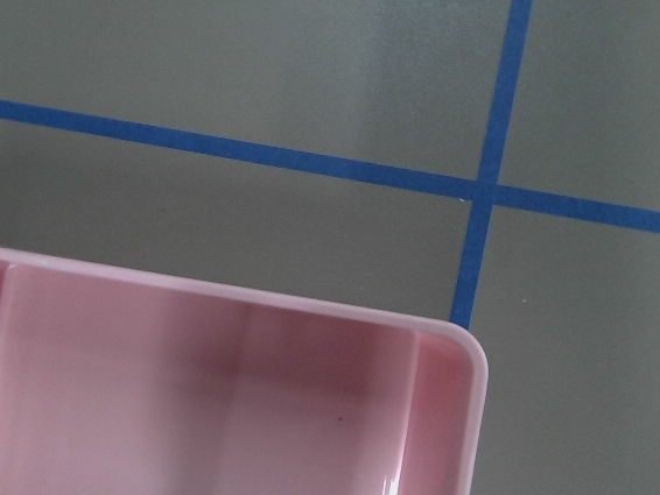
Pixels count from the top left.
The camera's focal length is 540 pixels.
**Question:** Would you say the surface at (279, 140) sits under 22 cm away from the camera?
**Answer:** no

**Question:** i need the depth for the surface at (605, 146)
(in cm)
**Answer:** Its depth is about 26.3 cm.

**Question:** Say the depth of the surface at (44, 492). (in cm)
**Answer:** It's roughly 27.8 cm from the lens.

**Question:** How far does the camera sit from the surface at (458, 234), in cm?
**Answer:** Maybe 26.8 cm.

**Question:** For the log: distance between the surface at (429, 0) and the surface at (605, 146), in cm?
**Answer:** ~11.3 cm

